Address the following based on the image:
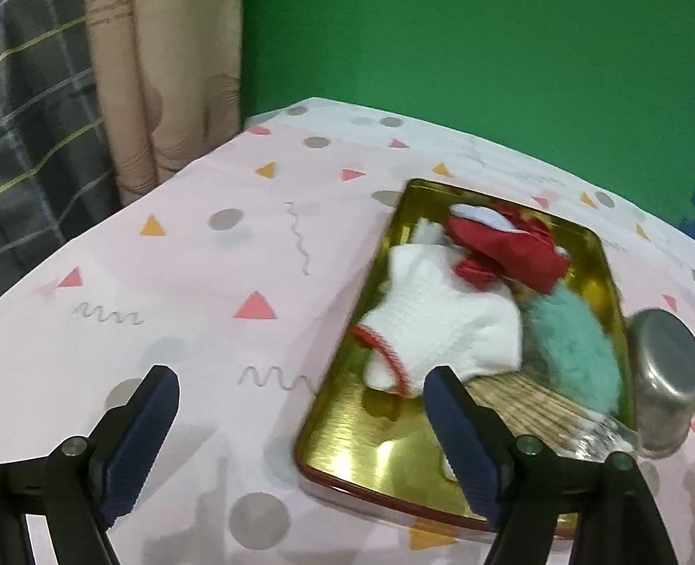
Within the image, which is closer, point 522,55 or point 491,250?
point 491,250

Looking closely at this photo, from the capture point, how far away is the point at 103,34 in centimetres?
29.1

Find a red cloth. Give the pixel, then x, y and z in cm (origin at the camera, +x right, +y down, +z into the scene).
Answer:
(506, 249), at (8.0, -1.6, 17.2)

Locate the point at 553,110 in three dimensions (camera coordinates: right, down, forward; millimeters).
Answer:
(278, -219, 388)

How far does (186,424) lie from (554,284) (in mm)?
214

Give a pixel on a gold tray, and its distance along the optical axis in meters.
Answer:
[351,457], 0.180 meters

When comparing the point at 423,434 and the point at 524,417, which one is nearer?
the point at 524,417

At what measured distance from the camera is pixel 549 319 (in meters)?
0.17

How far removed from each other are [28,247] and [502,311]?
2.325 feet

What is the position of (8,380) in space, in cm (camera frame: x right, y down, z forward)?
(-24.2, 7.6, 17.3)

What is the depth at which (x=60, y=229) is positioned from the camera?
499 mm

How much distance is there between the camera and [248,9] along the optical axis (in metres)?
0.49

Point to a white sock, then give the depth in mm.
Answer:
(446, 326), 180 mm

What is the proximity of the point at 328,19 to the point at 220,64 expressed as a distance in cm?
18.0

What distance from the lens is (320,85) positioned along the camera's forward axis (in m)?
0.53

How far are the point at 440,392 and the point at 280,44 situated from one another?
608mm

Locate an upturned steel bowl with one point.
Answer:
(669, 374)

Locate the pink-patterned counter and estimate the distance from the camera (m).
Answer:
(185, 249), 0.279 m

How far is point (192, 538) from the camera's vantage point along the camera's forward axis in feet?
0.46

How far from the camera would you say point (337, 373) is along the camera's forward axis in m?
0.18

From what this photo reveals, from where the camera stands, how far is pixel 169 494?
152 millimetres

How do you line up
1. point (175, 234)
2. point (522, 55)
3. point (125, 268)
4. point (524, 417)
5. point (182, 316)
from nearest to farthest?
point (524, 417)
point (182, 316)
point (125, 268)
point (175, 234)
point (522, 55)
